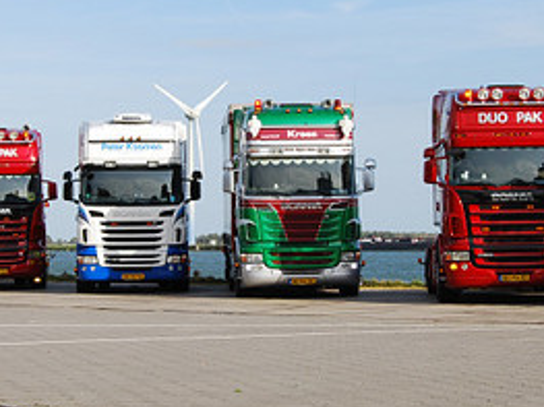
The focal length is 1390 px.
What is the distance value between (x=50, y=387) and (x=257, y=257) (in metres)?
17.5

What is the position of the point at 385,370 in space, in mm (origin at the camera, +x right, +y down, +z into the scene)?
(1159, 1710, 14233)

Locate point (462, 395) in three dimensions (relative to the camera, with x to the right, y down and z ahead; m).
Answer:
(1.64, 1.66, 12.04)

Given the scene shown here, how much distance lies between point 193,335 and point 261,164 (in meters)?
10.8

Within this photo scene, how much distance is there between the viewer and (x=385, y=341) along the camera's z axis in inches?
711

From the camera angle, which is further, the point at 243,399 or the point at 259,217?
the point at 259,217

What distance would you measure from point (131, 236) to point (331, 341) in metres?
15.3

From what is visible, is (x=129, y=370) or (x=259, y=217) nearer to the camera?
(x=129, y=370)

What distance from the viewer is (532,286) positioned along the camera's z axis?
27234 mm

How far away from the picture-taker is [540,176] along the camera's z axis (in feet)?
88.2

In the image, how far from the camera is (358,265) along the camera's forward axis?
30.5 meters

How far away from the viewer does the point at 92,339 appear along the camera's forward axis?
1869 centimetres

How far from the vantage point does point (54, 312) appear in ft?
84.1

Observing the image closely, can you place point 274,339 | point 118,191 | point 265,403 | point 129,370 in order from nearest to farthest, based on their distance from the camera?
point 265,403, point 129,370, point 274,339, point 118,191

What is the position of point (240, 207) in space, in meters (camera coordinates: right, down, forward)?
(-0.68, 0.09, 30.21)

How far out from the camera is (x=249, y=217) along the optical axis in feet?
98.6

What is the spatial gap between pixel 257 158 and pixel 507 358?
15.0m

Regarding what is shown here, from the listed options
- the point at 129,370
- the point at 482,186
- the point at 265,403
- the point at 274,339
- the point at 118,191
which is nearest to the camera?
the point at 265,403

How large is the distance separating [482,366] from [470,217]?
41.4 ft

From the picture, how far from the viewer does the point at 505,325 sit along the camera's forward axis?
831 inches

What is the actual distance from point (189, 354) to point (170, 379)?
2838mm

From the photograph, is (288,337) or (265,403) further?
(288,337)

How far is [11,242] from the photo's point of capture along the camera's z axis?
3546cm
